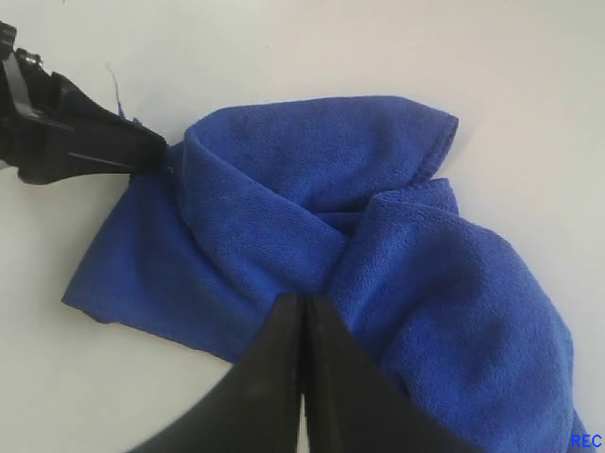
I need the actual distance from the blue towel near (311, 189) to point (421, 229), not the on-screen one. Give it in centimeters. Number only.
6.6
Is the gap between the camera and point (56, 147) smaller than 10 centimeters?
No
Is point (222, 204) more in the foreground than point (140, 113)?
Yes
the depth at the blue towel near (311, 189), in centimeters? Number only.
26.7
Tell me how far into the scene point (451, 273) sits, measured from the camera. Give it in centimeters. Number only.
23.4
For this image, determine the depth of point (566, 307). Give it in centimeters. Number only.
25.5
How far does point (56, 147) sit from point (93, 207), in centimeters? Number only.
9.7
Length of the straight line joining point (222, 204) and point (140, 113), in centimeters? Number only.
11.4
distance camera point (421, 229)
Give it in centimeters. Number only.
24.0
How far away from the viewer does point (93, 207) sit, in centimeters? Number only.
30.8
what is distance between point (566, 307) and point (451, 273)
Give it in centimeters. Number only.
7.5
